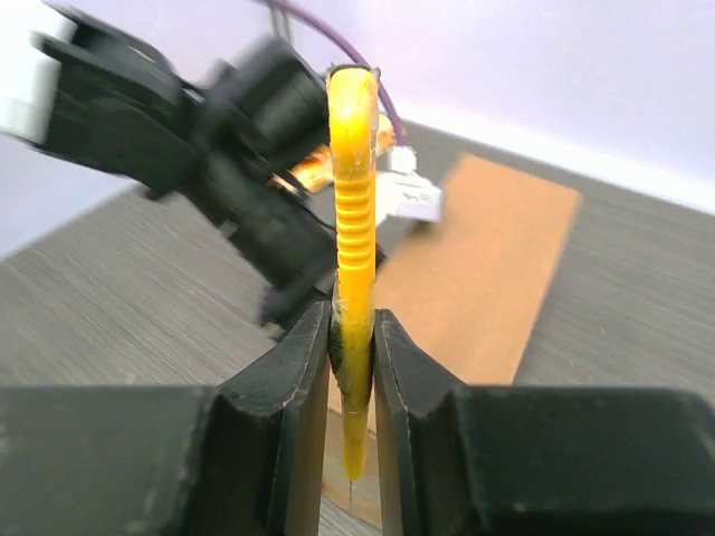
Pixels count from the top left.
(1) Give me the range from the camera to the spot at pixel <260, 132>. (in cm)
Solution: 25.8 cm
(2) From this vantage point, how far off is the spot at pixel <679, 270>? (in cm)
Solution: 50.0 cm
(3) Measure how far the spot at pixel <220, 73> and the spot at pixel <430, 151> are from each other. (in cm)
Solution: 49.1 cm
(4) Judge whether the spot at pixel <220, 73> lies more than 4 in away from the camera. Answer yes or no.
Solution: Yes
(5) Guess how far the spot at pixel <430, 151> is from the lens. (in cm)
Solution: 70.8 cm
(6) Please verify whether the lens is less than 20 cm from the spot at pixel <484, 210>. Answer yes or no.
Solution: No
